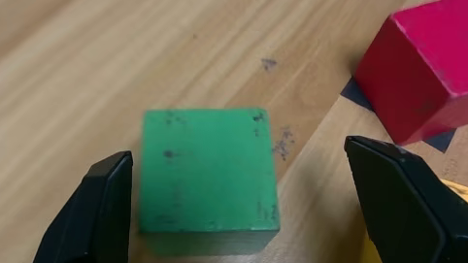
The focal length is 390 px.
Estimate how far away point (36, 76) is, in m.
0.166
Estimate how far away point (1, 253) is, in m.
0.133
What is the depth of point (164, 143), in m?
0.123
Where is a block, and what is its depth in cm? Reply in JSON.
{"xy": [429, 74], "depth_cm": 13.6}
